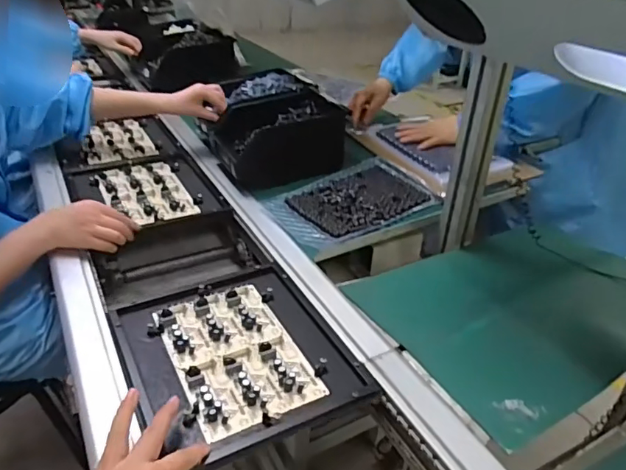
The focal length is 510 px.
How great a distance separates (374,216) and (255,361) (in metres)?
0.330

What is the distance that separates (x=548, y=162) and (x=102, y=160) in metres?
0.835

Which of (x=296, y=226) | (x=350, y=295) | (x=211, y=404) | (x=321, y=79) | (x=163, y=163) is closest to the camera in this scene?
(x=211, y=404)

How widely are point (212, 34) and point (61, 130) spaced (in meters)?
0.529

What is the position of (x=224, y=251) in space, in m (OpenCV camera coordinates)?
(-0.151, 0.028, 0.874)

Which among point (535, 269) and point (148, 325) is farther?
point (535, 269)

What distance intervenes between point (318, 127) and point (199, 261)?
1.009 ft

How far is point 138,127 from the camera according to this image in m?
1.072

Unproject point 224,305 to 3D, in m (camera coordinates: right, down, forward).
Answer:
(-0.112, 0.088, 0.642)

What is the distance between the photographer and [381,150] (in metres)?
0.974

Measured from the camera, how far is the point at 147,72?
4.065ft

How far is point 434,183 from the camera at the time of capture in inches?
34.85

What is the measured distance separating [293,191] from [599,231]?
24.60 inches

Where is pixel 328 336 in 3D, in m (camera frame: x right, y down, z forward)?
(0.019, 0.121, 0.609)

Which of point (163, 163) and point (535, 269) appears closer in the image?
point (535, 269)

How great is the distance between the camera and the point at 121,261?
0.892 metres

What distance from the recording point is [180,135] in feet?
3.477

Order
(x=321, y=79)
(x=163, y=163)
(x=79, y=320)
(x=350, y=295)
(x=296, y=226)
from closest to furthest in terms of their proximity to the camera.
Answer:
(x=79, y=320)
(x=350, y=295)
(x=296, y=226)
(x=163, y=163)
(x=321, y=79)

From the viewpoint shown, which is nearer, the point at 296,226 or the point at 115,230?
the point at 115,230

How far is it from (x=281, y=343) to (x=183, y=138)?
60.4cm

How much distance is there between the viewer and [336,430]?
3.686 feet

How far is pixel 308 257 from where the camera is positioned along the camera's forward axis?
2.391 feet

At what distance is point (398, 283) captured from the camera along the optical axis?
2.332ft
